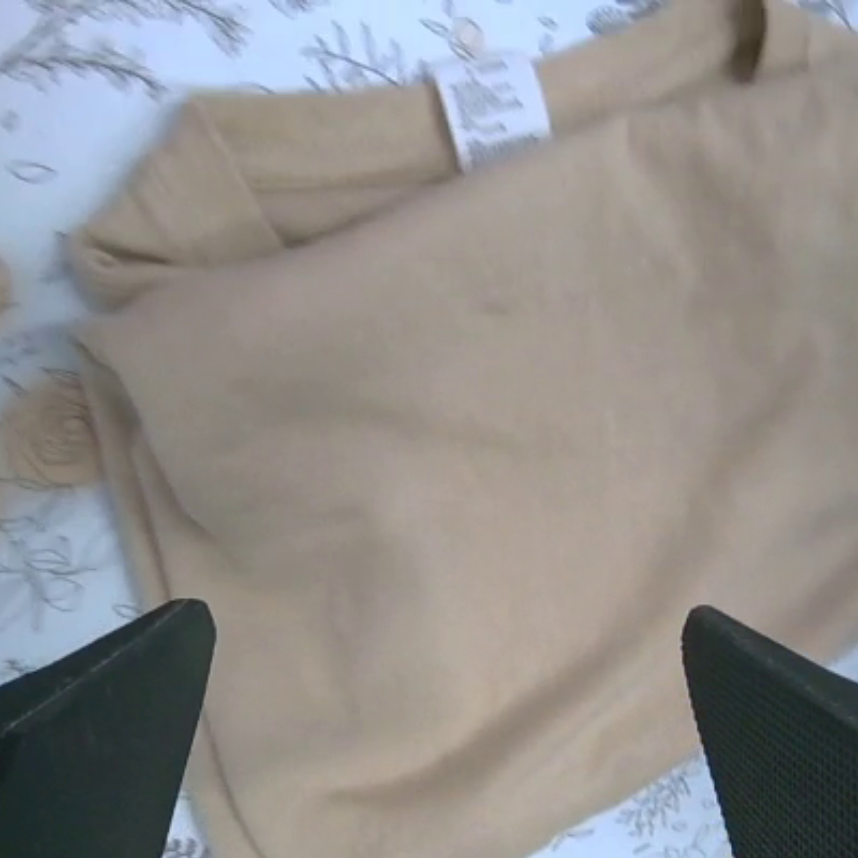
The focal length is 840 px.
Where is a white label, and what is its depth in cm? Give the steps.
Pixel: (492, 95)
Opposite edges: (480, 58), (508, 152)
Size in the image = √((508 − 480)² + (152 − 58)²) = 98 px
Physical size ≈ 2.6 cm
Distance from the camera = focal length × physical size / size in the image = 840 × 2.6 / 98 = 22.3 cm
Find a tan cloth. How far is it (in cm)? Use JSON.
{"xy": [601, 385], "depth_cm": 26.1}
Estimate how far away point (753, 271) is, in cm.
27.0
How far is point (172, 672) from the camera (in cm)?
13.3
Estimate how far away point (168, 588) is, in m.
0.227
